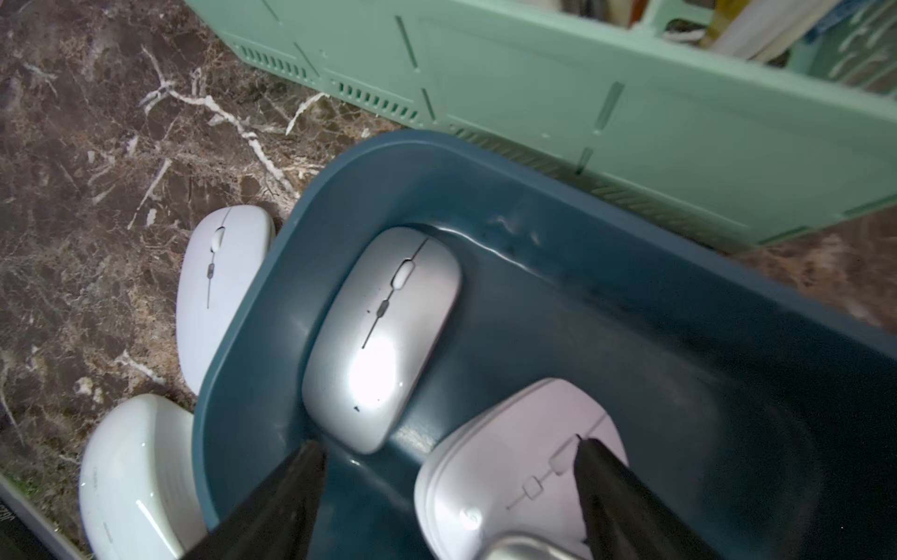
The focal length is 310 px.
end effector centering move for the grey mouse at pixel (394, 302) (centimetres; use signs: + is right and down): [-2.6, -1.1]
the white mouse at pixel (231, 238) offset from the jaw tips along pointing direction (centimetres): 11.0
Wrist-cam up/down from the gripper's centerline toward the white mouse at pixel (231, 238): up
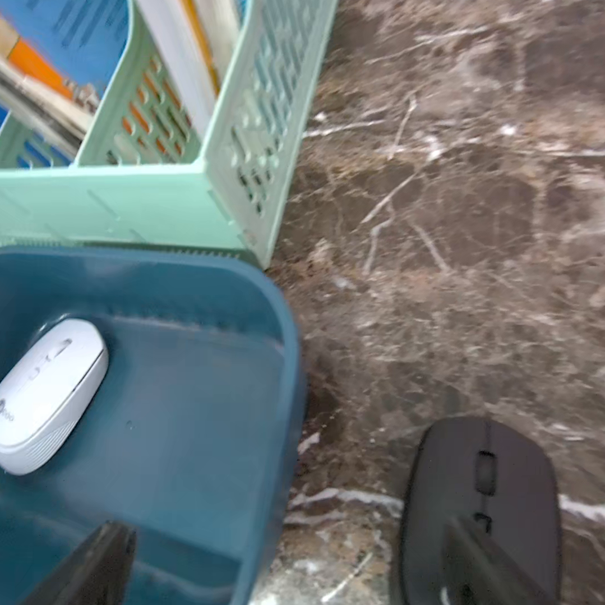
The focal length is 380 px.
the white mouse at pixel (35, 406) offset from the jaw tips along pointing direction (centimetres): 12.6
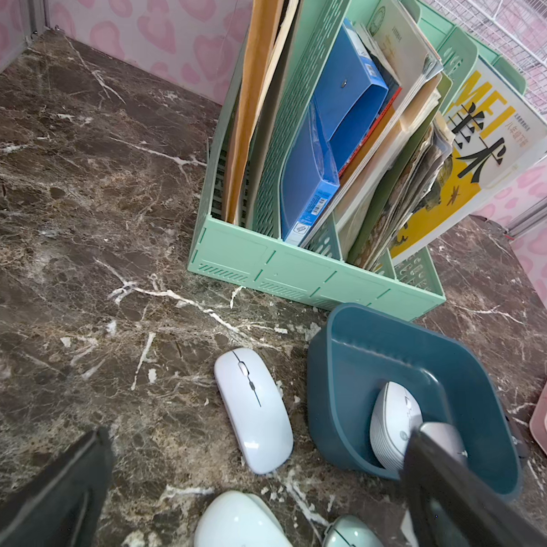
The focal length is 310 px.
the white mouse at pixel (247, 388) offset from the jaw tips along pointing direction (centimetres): 15.7
